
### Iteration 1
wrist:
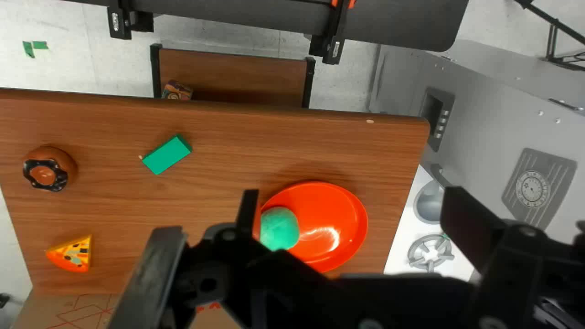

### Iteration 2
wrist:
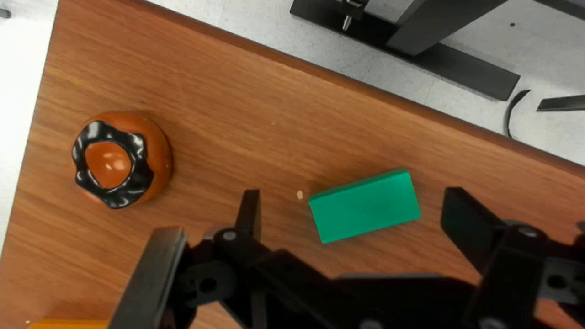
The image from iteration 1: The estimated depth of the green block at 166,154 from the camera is 0.441 meters.
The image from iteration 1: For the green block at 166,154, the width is 0.029 meters.
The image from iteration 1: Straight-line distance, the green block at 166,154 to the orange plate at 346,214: 0.281 meters.
